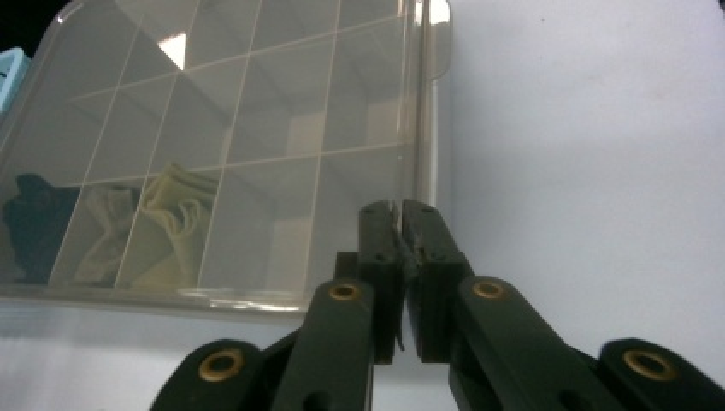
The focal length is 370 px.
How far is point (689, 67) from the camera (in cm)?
19.3
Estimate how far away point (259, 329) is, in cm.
23.2
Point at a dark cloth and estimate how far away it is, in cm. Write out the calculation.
Location: (28, 216)
Edges: (18, 267), (47, 181)
Apparent size = sqrt((47 - 18)**2 + (267 - 181)**2) = 91 px
Physical size ~ 6.0 cm
Depth = focal length * physical size / apparent size = 370 * 6.0 / 91 = 24.4 cm
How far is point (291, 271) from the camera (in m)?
0.23
